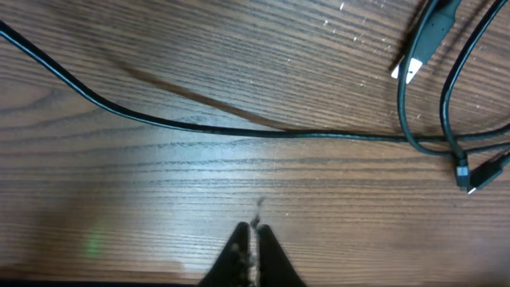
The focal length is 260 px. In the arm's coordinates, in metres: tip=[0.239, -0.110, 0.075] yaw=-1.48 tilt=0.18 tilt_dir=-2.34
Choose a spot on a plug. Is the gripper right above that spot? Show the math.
Plug: pixel (440, 23)
Spot straight below the gripper: (239, 121)
Error right in the picture ≈ 0.108 m
Error up in the picture ≈ 0.059 m
Picture right, in the arm's axes = (cos(yaw), sin(yaw)) = (cos(-1.48), sin(-1.48)) = (0.091, -0.996)
Picture up, in the arm's axes = (-sin(yaw), cos(yaw)) = (0.996, 0.091)
Move = error right * picture right + error up * picture up = 0.108 * (0.091, -0.996) + 0.059 * (0.996, 0.091) = (0.069, -0.102) m
New position = tip + move = (0.239, -0.110) + (0.069, -0.102) = (0.308, -0.212) m
Length of the move = sqrt(0.069^2 + (-0.102)^2) = 0.123 m
Lined up (within 0.02 m)? 0.123 >= 0.02, so no
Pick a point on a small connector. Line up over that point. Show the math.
Small connector: pixel (488, 171)
Spot straight below the gripper: (239, 121)
Error right in the picture ≈ 0.201 m
Error up in the picture ≈ -0.052 m
Picture right, in the arm's axes = (cos(yaw), sin(yaw)) = (cos(-1.48), sin(-1.48)) = (0.091, -0.996)
Picture up, in the arm's axes = (-sin(yaw), cos(yaw)) = (0.996, 0.091)
Move = error right * picture right + error up * picture up = 0.201 * (0.091, -0.996) + (-0.052) * (0.996, 0.091) = (-0.034, -0.205) m
New position = tip + move = (0.239, -0.110) + (-0.034, -0.205) = (0.205, -0.315) m
Length of the move = sqrt((-0.034)^2 + (-0.205)^2) = 0.208 m
Already lined up (within 0.02 m)? 0.208 >= 0.02, so no
